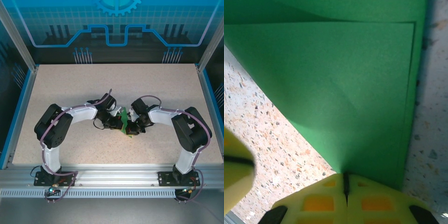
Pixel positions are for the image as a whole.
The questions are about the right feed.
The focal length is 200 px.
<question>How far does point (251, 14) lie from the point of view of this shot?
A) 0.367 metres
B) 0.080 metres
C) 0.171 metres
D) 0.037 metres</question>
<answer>B)</answer>
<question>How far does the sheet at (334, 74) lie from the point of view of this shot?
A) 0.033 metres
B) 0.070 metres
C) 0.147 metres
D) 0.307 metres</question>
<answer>B)</answer>
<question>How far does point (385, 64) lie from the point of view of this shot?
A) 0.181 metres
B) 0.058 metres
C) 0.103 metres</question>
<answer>B)</answer>
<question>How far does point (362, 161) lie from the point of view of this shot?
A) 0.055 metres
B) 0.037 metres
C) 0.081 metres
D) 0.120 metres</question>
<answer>C)</answer>
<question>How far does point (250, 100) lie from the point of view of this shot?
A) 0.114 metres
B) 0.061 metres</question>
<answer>A)</answer>
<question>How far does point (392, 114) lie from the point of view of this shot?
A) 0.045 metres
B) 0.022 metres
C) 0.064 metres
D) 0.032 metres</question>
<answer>C)</answer>
